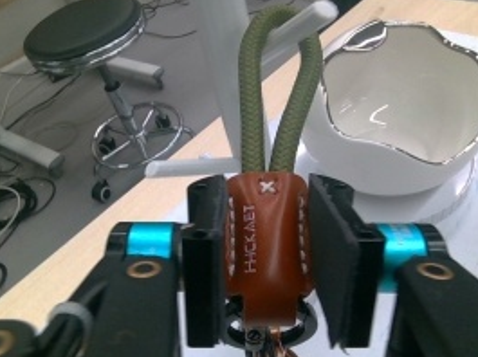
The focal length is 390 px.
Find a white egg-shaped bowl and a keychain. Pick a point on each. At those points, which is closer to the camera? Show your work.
White egg-shaped bowl: at (412, 107), depth ≈ 30.7 cm
Keychain: at (262, 247), depth ≈ 9.8 cm
Depths: 9.8 < 30.7
Closer to the camera: keychain
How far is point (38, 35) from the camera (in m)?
0.976
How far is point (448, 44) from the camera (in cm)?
28.6
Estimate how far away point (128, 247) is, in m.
0.087
